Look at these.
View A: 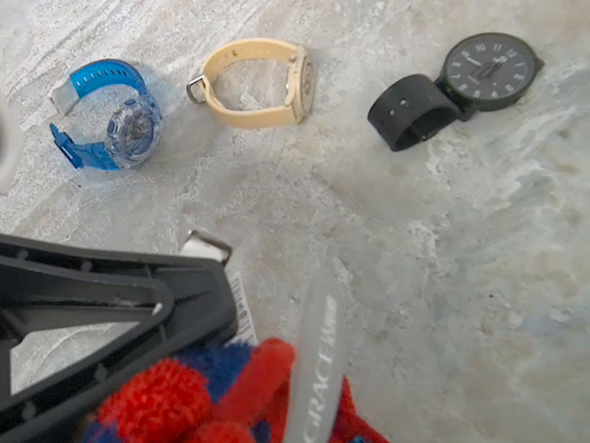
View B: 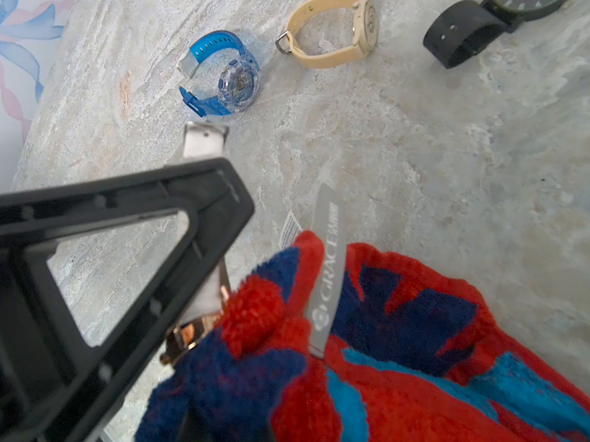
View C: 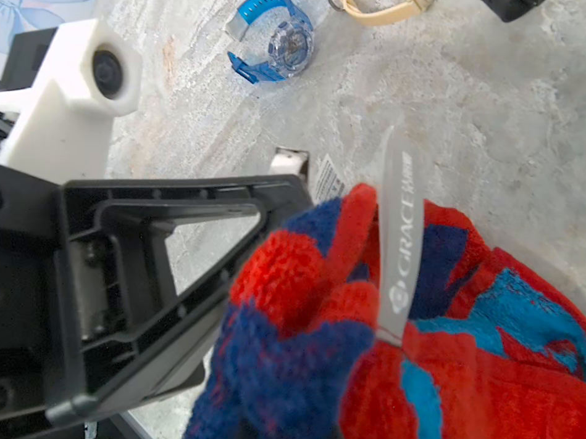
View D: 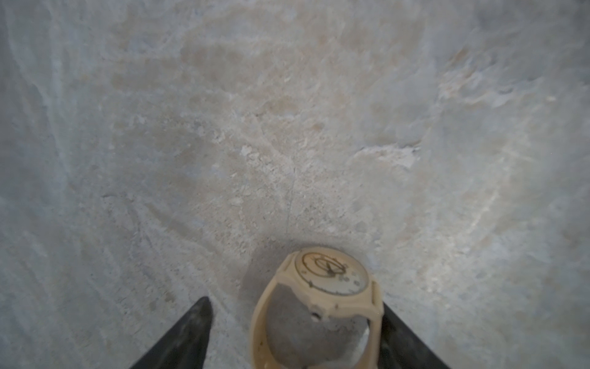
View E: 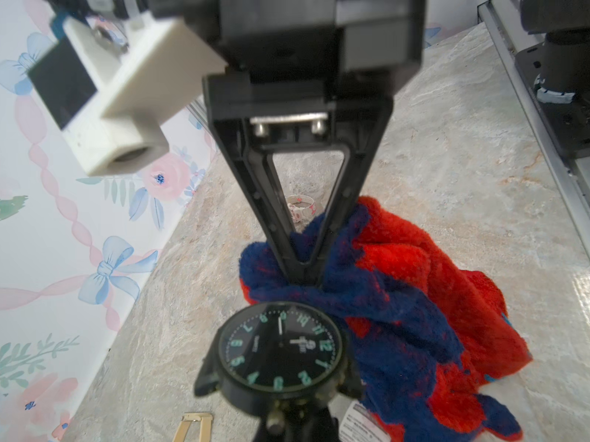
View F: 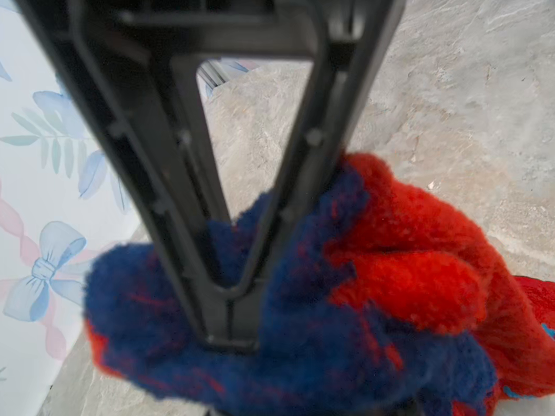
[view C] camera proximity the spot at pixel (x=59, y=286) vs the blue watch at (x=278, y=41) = The spot at pixel (x=59, y=286).
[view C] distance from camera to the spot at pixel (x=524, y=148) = 23 cm.
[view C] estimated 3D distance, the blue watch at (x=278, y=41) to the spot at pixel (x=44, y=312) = 23 cm.
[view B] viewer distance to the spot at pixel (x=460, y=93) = 23 cm.
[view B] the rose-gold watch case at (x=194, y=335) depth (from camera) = 8 cm.
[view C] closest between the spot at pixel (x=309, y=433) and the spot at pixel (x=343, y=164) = The spot at pixel (x=309, y=433).
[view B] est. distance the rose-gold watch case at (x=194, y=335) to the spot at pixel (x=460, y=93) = 22 cm.
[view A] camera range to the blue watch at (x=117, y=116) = 27 cm.
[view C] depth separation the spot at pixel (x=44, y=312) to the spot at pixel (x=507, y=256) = 10 cm.
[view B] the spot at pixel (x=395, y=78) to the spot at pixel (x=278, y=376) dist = 22 cm.
